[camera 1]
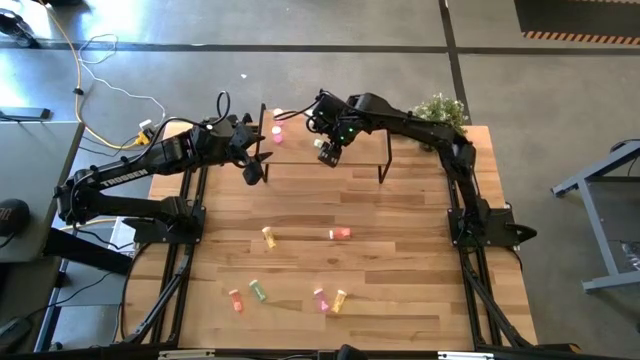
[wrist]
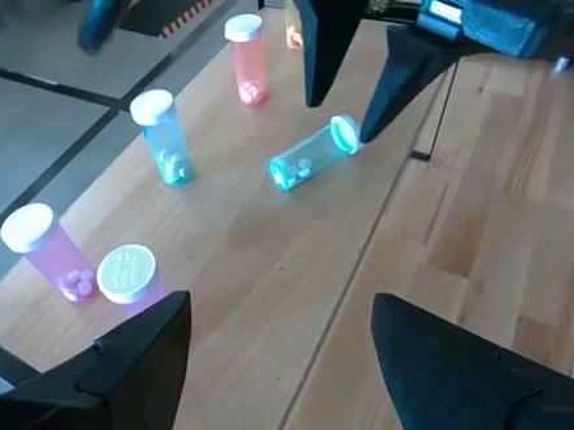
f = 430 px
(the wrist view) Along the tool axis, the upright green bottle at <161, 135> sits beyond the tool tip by 173 millimetres.
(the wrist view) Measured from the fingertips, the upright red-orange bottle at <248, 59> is 253 millimetres away.
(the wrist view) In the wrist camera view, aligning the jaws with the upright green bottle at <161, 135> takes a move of 66 millimetres left and 26 millimetres up.
